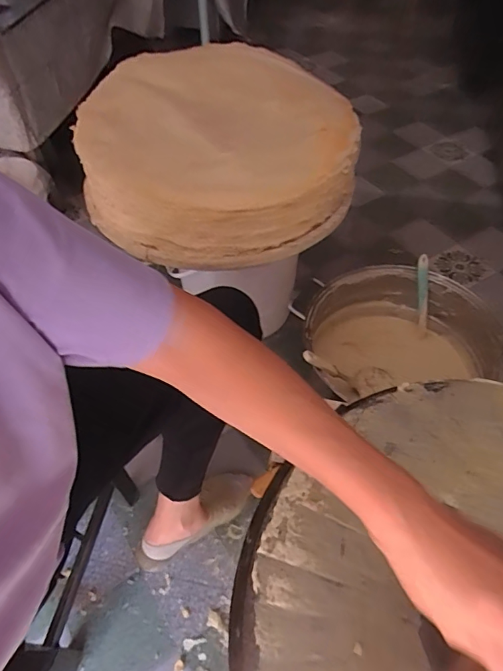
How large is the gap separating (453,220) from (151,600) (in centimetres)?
128.8

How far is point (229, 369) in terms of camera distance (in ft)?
1.10

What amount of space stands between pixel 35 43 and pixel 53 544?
1.34m

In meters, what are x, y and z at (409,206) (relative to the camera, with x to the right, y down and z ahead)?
(0.510, -0.414, 1.473)

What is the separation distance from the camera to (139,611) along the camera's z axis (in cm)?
77.8

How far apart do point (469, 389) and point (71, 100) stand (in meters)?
1.29

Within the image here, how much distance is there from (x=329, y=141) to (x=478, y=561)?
65.5cm

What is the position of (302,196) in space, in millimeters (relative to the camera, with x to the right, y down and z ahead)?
(77, -210, 689)

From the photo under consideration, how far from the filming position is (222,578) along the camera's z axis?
80.4 centimetres

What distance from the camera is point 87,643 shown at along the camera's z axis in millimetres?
745

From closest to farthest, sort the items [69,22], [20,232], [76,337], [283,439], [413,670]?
1. [20,232]
2. [76,337]
3. [283,439]
4. [413,670]
5. [69,22]

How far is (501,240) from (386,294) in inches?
21.09

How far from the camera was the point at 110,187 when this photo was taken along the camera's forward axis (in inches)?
27.57

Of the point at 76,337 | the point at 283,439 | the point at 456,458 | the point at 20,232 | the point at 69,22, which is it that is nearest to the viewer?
the point at 20,232

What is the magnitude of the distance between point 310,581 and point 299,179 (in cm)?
55.7

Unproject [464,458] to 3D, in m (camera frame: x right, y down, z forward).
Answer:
(0.217, 0.124, 0.464)

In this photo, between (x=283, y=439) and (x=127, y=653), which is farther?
(x=127, y=653)

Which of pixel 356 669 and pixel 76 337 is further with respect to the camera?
pixel 356 669

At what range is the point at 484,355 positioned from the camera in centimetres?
93.3

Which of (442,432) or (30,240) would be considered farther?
(442,432)

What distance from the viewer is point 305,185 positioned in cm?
70.2

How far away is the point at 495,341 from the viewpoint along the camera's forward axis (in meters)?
0.89

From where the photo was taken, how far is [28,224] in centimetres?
26.0
